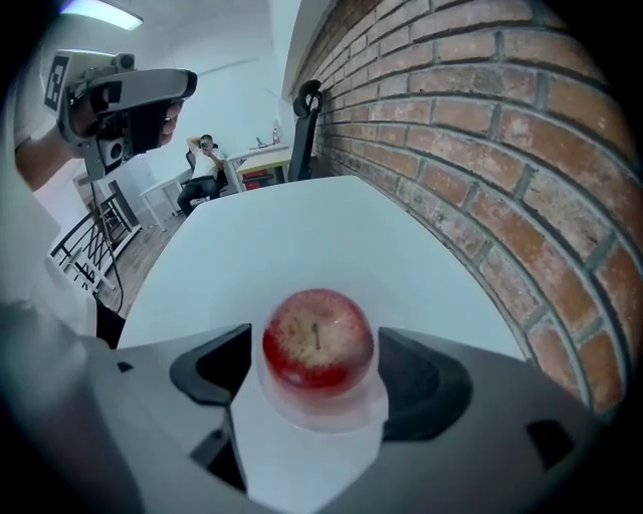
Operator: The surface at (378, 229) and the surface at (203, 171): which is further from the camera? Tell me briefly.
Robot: the surface at (203, 171)
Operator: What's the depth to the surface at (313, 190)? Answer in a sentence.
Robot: It's about 43.8cm away.
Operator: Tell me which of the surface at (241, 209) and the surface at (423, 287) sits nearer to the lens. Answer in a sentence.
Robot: The surface at (423, 287) is closest.
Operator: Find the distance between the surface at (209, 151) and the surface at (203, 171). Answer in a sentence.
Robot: My estimate is 28.6cm.
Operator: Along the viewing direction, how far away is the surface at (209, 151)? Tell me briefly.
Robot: Looks like 150.8cm.
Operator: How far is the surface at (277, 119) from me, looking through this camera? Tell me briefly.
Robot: Roughly 170.6cm.
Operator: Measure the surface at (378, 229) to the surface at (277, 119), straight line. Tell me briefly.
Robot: 245.0cm
